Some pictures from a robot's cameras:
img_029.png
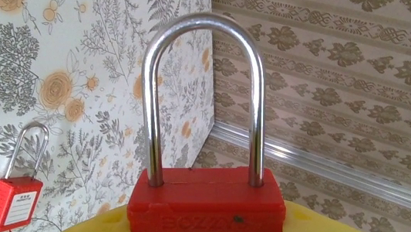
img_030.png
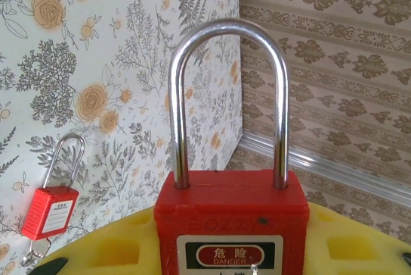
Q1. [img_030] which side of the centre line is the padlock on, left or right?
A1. Left

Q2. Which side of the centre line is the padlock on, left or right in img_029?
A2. Left

